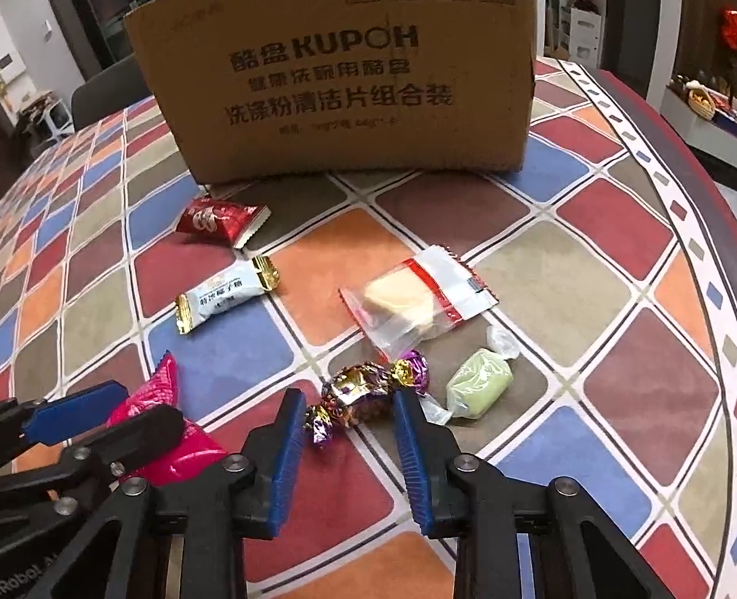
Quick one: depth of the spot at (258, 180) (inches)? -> 9.1
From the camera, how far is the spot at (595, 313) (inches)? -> 5.5
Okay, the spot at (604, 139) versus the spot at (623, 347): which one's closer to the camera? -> spot at (623, 347)
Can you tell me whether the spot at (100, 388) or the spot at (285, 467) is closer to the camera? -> spot at (285, 467)
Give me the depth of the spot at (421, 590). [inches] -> 3.4
